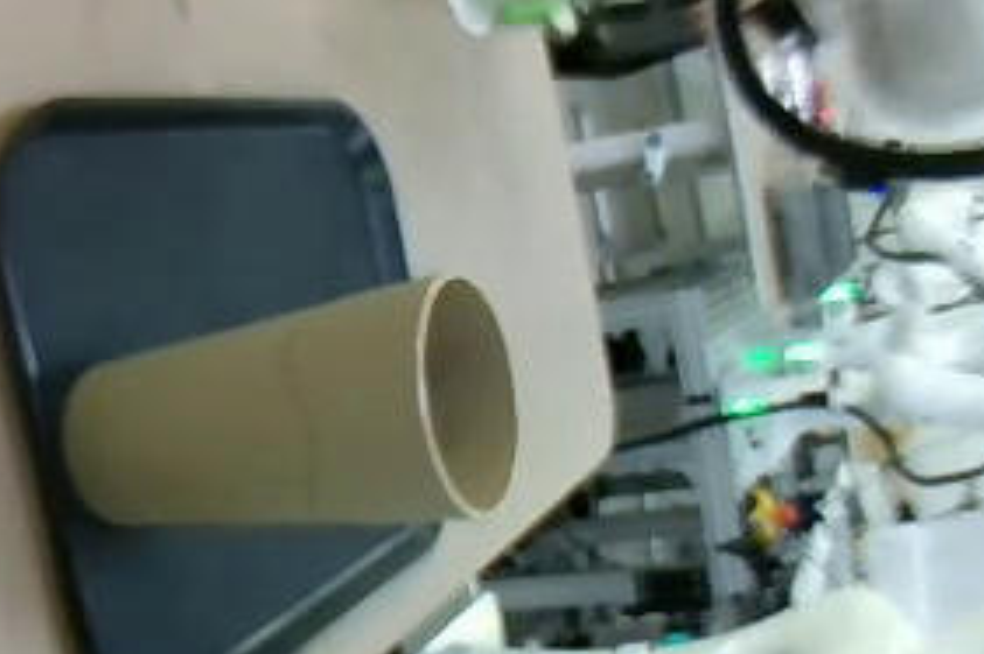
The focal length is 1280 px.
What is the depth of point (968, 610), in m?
2.252
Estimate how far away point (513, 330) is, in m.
0.922
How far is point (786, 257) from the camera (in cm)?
221.1
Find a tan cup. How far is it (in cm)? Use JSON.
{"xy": [285, 414], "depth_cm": 42.2}
